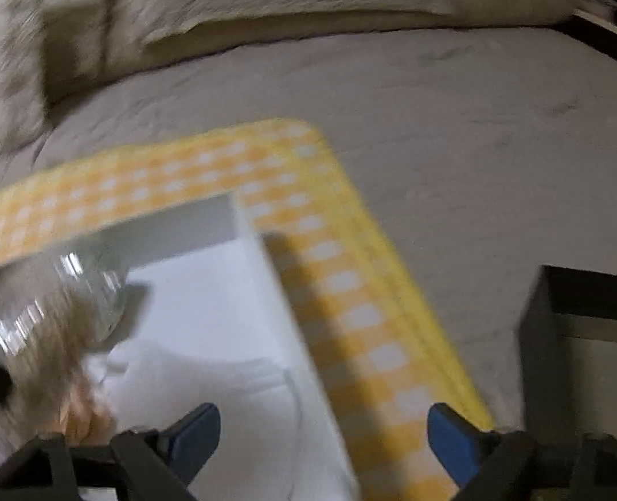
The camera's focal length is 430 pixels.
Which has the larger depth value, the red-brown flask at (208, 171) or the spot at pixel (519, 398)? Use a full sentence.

This image doesn't seem to have a red-brown flask in it.

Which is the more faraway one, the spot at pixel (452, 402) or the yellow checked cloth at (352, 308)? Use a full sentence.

In this photo, of the spot at pixel (452, 402) and the yellow checked cloth at (352, 308), the more distant one is the yellow checked cloth at (352, 308).

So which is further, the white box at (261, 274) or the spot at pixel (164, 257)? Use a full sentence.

Between the spot at pixel (164, 257) and the white box at (261, 274), the one that lies farther from the camera is the spot at pixel (164, 257).

